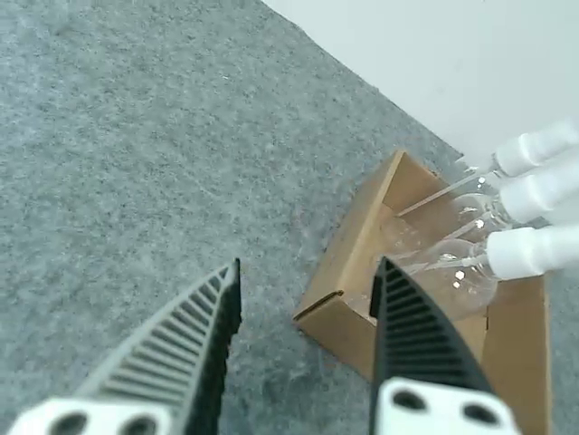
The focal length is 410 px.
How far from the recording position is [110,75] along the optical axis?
0.273 m

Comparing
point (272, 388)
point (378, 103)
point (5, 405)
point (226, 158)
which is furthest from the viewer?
point (378, 103)

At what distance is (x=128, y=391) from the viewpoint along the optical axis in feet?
0.263

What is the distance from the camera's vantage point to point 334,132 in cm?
33.9

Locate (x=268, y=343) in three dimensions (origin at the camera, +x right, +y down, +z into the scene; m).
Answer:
(-0.011, 0.068, 0.227)

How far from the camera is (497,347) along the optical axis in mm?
285

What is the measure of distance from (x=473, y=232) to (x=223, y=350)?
6.60 inches

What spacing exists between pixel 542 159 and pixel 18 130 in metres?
0.297

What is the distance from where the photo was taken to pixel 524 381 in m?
0.246

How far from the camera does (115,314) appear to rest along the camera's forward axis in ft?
0.663

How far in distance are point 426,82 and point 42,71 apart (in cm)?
36.4

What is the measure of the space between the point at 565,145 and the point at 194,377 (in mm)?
240

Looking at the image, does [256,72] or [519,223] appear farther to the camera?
[256,72]

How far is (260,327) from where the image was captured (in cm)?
23.0

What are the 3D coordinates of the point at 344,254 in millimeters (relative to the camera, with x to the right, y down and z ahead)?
(32, 19, 230)

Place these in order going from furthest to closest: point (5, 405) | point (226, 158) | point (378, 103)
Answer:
point (378, 103) > point (226, 158) > point (5, 405)

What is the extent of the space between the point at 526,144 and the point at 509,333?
132mm

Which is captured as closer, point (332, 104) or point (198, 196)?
point (198, 196)

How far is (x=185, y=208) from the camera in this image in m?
0.247

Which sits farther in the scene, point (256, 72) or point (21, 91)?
point (256, 72)

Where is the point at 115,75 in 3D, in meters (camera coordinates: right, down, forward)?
(-0.115, -0.097, 0.274)

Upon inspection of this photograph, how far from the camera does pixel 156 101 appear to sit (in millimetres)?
278

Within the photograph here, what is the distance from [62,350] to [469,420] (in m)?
0.177
